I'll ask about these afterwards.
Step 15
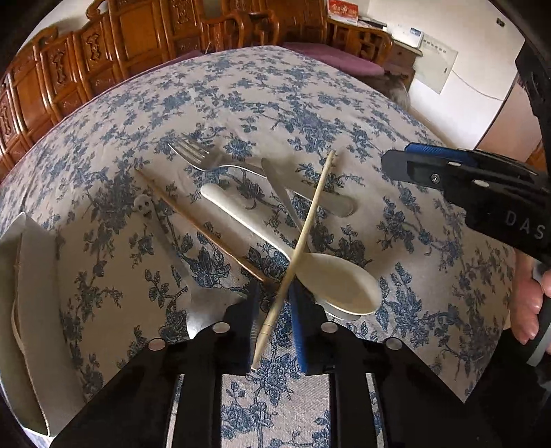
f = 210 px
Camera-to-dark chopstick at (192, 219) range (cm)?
Measured from the camera, the dark chopstick at (192, 219) is 15.3 centimeters away.
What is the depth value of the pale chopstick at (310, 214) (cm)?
Along the camera's viewing axis, the pale chopstick at (310, 214) is 15.3 centimeters out.
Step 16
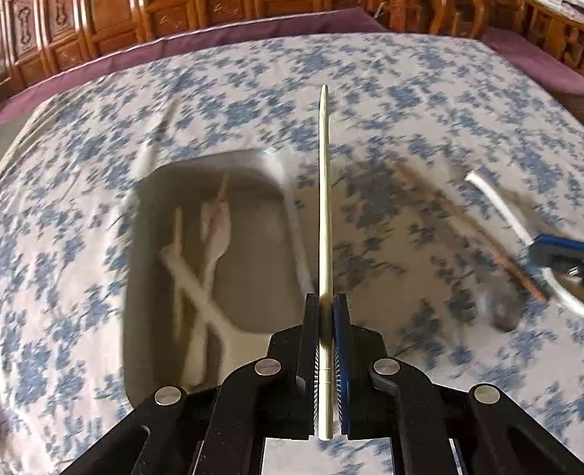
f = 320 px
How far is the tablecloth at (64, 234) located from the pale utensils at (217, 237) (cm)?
The distance separating the tablecloth at (64, 234) and the pale utensils at (217, 237) is roughly 19.4 centimeters.
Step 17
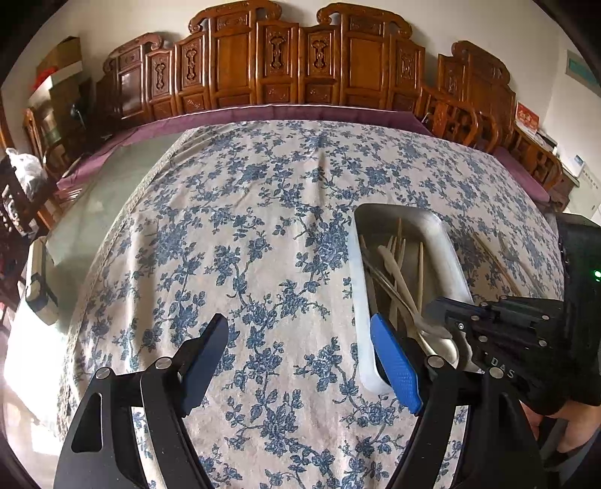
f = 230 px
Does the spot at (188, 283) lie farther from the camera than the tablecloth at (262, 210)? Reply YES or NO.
NO.
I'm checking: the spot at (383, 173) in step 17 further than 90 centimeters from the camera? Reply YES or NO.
NO.
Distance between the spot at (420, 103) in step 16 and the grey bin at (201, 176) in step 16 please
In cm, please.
The Euclidean distance from the spot at (420, 103) in step 16 to the grey bin at (201, 176) in step 16 measures 31.9 centimeters.
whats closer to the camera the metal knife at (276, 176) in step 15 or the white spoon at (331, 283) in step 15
Comparing how far the metal knife at (276, 176) in step 15 and the white spoon at (331, 283) in step 15 are from the camera, the nearer is the white spoon.
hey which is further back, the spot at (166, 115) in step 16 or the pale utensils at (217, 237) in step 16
Between the spot at (166, 115) in step 16 and the pale utensils at (217, 237) in step 16, the object deeper in the scene is the spot at (166, 115) in step 16.
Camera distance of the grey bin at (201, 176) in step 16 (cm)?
The camera sees the grey bin at (201, 176) in step 16 at a depth of 27.7 centimeters.
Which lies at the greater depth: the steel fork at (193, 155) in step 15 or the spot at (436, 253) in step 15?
Of the steel fork at (193, 155) in step 15 and the spot at (436, 253) in step 15, the one farther from the camera is the steel fork at (193, 155) in step 15.
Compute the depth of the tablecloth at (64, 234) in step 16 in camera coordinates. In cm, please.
In camera coordinates, the tablecloth at (64, 234) in step 16 has a depth of 29.7 centimeters.
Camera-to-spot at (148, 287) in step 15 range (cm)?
From the lens, the spot at (148, 287) in step 15 is about 12.9 centimeters away.
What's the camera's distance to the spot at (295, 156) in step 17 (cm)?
The camera is separated from the spot at (295, 156) in step 17 by 43.4 centimeters.
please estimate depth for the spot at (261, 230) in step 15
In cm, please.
The depth of the spot at (261, 230) in step 15 is 14.9 centimeters.
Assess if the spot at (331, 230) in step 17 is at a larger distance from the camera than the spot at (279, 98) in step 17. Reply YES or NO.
NO.
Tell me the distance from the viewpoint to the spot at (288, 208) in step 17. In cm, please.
The distance from the camera to the spot at (288, 208) in step 17 comes out to 33.6 centimeters.
